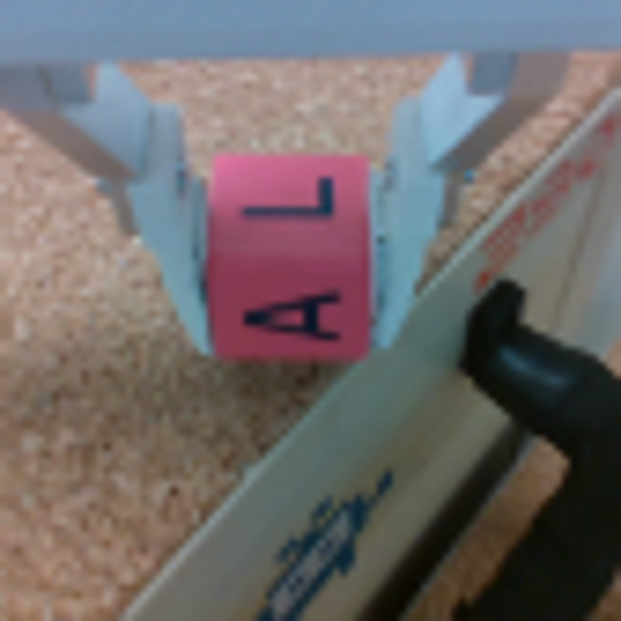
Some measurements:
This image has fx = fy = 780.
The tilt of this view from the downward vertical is 36°.
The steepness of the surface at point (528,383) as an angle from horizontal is 39°.
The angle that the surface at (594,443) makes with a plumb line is 63°.
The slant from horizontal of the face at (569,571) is 3°.
